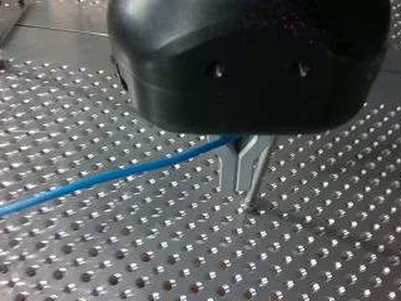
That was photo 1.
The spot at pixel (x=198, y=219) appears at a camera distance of 32.3 centimeters.
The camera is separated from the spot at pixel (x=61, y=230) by 30.2 centimeters.
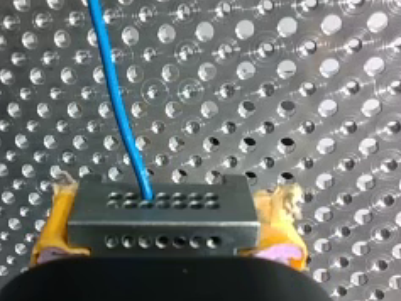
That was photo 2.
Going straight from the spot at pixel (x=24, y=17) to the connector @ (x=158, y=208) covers 20.2 centimeters.
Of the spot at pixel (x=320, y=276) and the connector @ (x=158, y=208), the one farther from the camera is the spot at pixel (x=320, y=276).
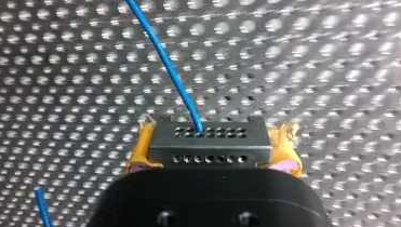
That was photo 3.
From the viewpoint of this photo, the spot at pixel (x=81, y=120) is 32.9 centimeters away.
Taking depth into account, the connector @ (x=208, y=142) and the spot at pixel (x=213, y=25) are 16.1 centimeters apart.
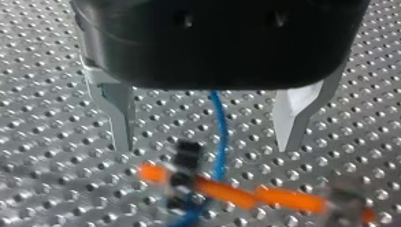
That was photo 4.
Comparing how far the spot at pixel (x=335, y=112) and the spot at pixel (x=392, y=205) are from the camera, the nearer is the spot at pixel (x=392, y=205).
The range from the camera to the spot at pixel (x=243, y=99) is 36.3 centimeters.
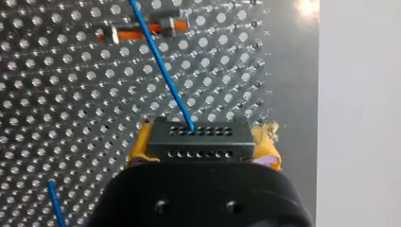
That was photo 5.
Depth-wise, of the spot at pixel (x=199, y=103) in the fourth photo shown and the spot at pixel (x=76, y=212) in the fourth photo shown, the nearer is the spot at pixel (x=76, y=212) in the fourth photo shown.
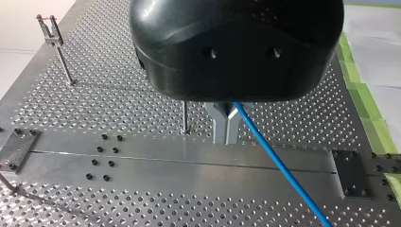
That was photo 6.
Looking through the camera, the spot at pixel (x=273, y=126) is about 60.8 centimeters away.
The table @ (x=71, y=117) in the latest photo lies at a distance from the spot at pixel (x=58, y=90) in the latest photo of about 10.0 centimeters.
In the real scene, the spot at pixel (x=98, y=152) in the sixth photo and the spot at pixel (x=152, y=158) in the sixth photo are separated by 10.2 centimeters, point to point.
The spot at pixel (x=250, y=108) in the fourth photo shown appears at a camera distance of 35.3 centimeters.
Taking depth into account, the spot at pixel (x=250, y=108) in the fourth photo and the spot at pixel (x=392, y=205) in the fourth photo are 12.5 centimeters apart.
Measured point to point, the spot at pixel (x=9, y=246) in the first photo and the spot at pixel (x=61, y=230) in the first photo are 3.9 centimeters apart.
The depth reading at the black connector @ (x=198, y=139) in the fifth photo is 11.7 centimeters.
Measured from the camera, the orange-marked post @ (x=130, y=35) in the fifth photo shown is 28.1 centimeters away.
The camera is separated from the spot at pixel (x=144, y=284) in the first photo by 28.2 centimeters.
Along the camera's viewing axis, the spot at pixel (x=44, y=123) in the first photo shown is 37.3 centimeters out.
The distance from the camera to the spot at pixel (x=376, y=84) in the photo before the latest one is 30.1 centimeters.
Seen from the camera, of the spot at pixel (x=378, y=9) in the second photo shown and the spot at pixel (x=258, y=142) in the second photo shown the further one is the spot at pixel (x=258, y=142) in the second photo shown.
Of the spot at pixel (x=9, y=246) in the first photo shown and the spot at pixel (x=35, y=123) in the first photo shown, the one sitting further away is the spot at pixel (x=35, y=123) in the first photo shown.
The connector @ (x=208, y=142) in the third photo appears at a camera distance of 11.6 centimeters.
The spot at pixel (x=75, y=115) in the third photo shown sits 32.9 centimeters from the camera.
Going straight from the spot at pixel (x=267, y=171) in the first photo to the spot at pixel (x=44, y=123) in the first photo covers 22.0 centimeters.
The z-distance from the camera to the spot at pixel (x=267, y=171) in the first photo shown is 36.1 centimeters.
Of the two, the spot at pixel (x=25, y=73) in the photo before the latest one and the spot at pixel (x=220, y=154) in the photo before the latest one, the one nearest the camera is the spot at pixel (x=220, y=154) in the photo before the latest one.
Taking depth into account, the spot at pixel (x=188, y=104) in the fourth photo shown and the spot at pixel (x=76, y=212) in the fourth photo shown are 13.3 centimeters apart.
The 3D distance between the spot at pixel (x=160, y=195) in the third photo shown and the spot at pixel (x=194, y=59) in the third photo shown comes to 20.4 centimeters.
